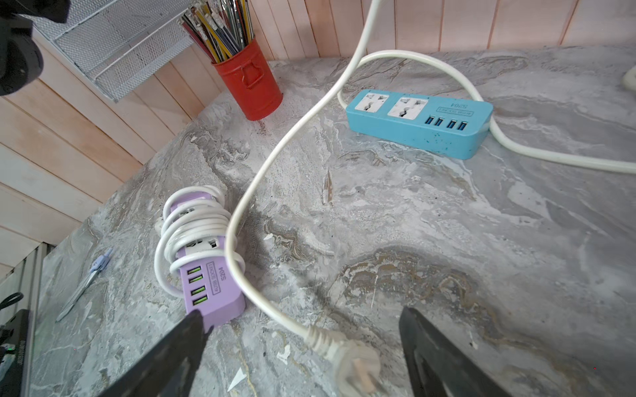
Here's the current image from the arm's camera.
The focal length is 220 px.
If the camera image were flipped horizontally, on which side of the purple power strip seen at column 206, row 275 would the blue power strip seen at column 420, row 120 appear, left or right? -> Left
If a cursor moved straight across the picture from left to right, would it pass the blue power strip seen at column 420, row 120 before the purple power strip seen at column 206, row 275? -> No
